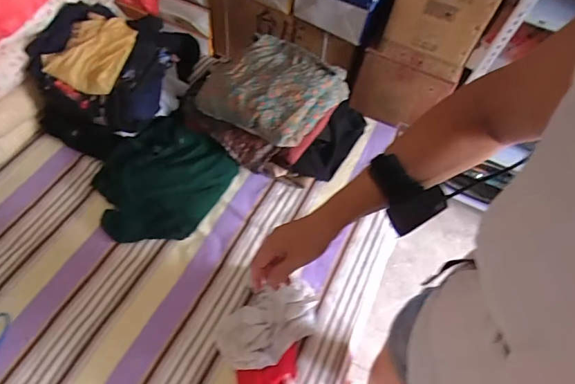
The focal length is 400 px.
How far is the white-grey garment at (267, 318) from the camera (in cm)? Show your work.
Edge pixels: (225, 361), (313, 289)
Physical size ≈ 24.8 cm
Apparent size = √((313 − 225)² + (361 − 289)²) = 114 px
Depth = focal length × physical size ÷ apparent size = 400 × 24.8 ÷ 114 = 87.0 cm
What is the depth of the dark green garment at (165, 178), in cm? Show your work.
Edge pixels: (199, 132), (114, 240)
Physical size ≈ 35.6 cm
Apparent size = √((199 − 114)² + (240 − 132)²) = 137 px
Depth = focal length × physical size ÷ apparent size = 400 × 35.6 ÷ 137 = 103.9 cm
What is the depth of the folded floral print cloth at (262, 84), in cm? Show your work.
Edge pixels: (217, 63), (324, 116)
Physical size ≈ 31.4 cm
Apparent size = √((324 − 217)² + (116 − 63)²) = 119 px
Depth = focal length × physical size ÷ apparent size = 400 × 31.4 ÷ 119 = 105.5 cm
